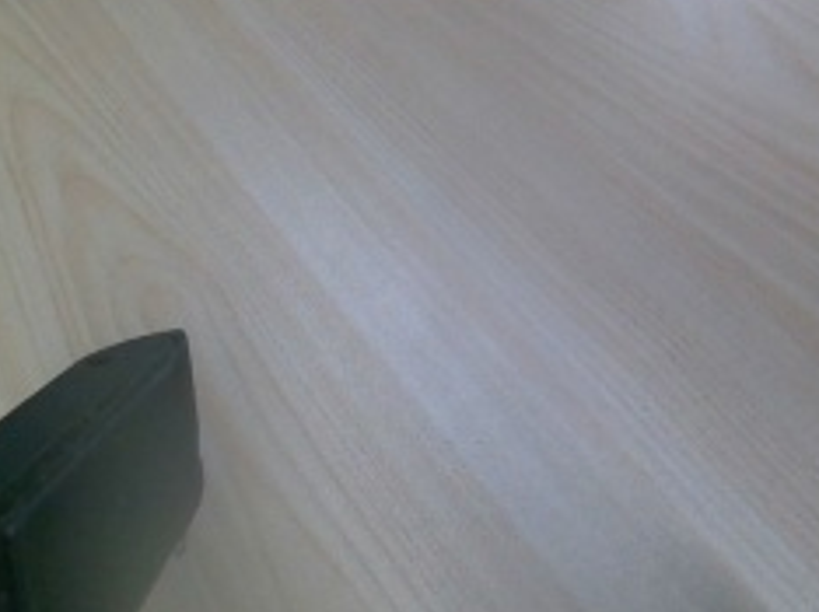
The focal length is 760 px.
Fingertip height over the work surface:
50 millimeters
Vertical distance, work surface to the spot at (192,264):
0 millimeters
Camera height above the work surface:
150 millimeters
